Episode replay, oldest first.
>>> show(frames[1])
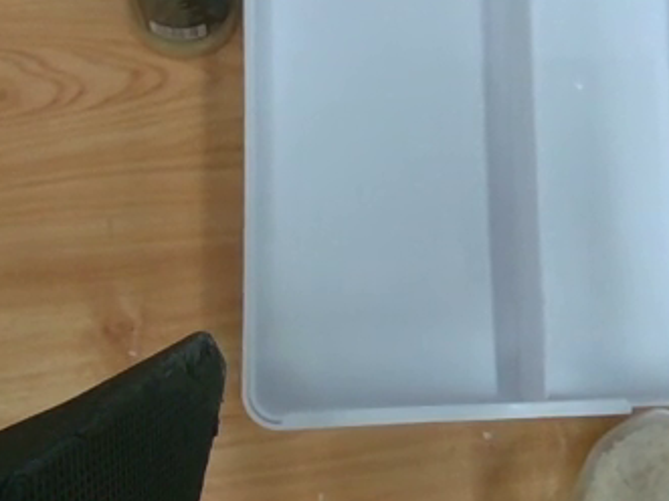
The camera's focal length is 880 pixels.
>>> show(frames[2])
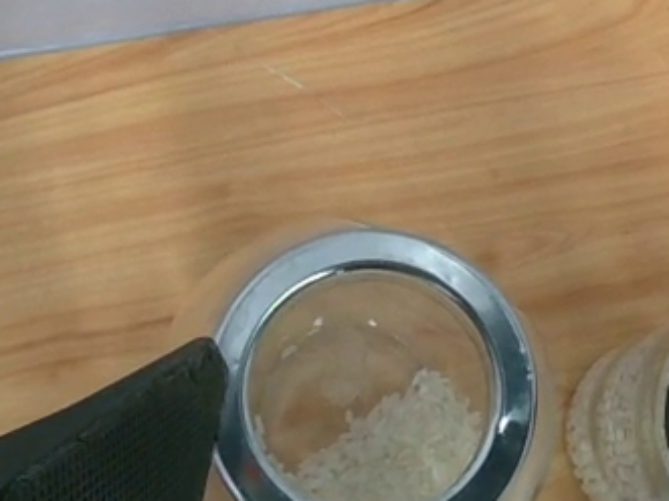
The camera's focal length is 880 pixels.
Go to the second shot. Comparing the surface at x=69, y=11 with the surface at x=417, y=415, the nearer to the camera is the surface at x=417, y=415.
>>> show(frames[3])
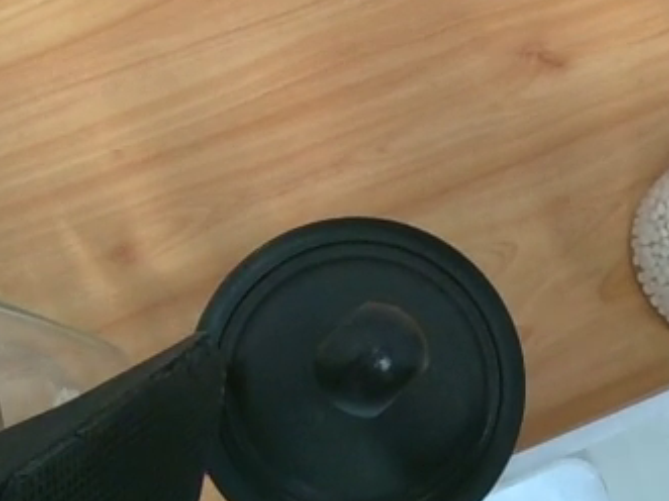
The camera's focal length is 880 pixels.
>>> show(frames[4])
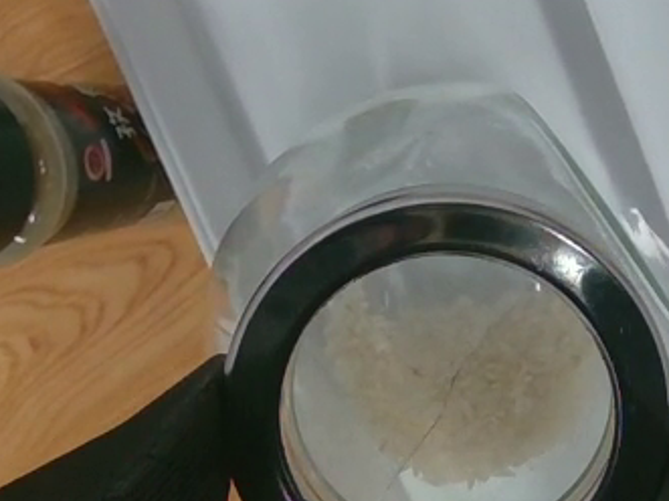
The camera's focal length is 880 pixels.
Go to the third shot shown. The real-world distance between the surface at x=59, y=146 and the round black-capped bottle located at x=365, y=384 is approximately 18.8 cm.
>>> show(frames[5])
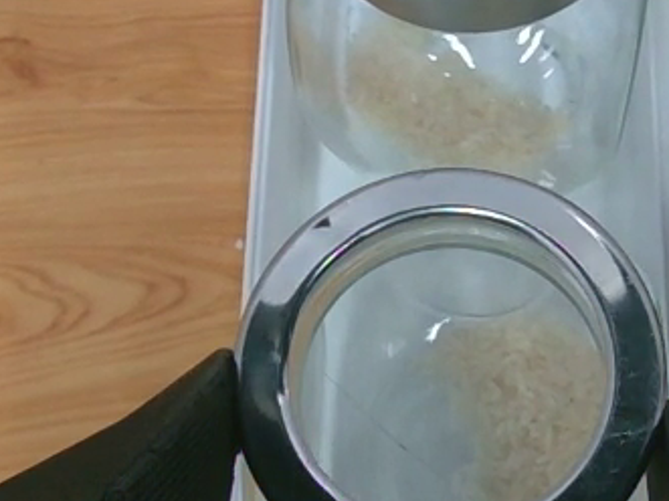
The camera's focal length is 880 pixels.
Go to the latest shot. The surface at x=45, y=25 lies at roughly 30.1 cm from the camera.
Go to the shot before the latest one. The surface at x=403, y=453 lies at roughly 13.4 cm from the camera.
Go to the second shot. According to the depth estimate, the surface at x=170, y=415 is 13.2 cm from the camera.
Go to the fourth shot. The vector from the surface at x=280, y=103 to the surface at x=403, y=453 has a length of 13.3 cm.
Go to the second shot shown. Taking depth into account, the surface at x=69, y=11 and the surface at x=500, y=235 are 15.2 cm apart.
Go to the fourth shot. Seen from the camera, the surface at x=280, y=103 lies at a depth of 24.4 cm.
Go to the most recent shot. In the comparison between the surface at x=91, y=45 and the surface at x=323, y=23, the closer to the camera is the surface at x=323, y=23.
